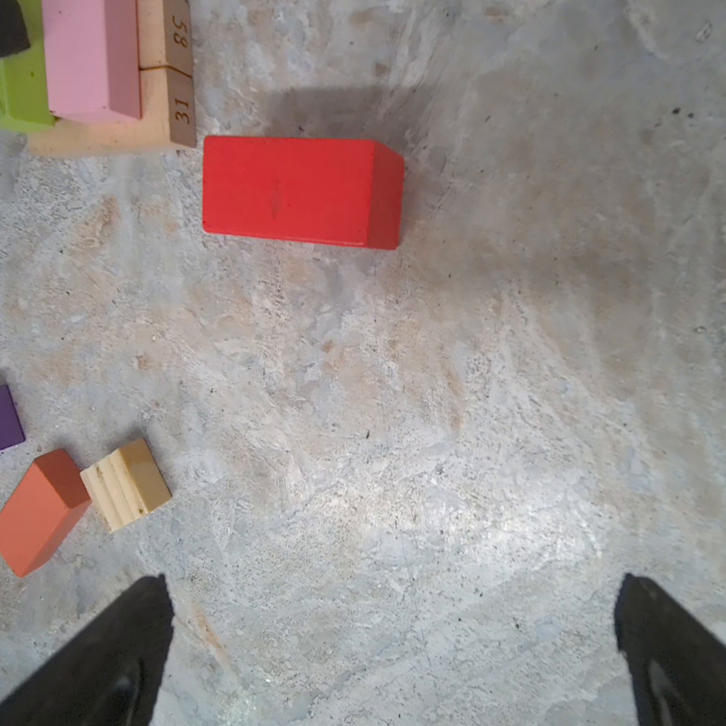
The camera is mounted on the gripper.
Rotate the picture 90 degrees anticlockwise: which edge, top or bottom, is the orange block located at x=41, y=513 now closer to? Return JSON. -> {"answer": "bottom"}
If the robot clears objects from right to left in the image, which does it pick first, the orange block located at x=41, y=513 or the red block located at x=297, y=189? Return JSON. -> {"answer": "the red block"}
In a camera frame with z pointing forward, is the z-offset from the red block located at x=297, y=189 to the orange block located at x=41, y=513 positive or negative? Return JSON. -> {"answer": "positive"}
